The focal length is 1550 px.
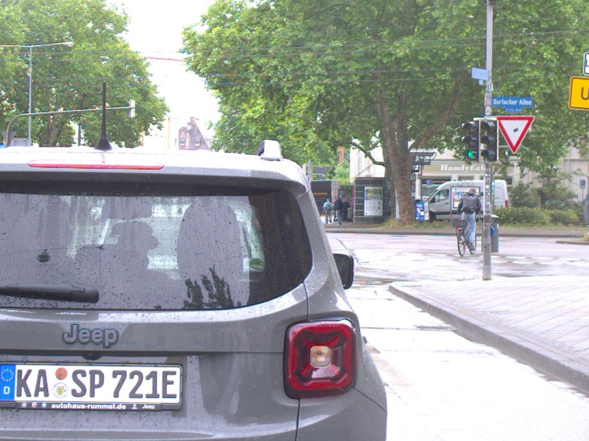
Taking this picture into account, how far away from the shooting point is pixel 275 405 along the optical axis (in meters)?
4.36

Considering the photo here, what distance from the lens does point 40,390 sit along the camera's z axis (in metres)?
4.36

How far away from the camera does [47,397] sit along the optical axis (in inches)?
171

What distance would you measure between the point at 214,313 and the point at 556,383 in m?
9.45

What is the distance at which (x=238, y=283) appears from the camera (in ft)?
14.4

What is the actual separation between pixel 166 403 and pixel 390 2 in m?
71.1

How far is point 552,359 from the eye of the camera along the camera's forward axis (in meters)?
14.7

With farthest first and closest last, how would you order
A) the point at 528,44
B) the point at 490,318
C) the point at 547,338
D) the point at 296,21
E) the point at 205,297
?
the point at 296,21
the point at 528,44
the point at 490,318
the point at 547,338
the point at 205,297

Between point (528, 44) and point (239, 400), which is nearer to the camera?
point (239, 400)

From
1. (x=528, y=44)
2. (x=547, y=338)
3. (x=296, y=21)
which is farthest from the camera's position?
(x=296, y=21)

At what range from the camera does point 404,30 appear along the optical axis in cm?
7609

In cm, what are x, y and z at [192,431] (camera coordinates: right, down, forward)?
(-29, 59, 435)

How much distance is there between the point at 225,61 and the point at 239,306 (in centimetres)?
6986

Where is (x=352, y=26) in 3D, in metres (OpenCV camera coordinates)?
(2.76, -9.22, 74.33)

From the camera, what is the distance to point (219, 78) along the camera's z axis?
3018 inches

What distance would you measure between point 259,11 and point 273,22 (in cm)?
117

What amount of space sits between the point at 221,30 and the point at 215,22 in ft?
2.68

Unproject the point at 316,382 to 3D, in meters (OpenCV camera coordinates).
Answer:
(0.06, 0.47, 4.51)

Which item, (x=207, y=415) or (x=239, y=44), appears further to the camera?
(x=239, y=44)

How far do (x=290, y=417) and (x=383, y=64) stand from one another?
67.5 metres

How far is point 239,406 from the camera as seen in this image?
171 inches

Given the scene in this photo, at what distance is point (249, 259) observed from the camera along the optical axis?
4.42m

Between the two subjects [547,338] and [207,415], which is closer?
[207,415]
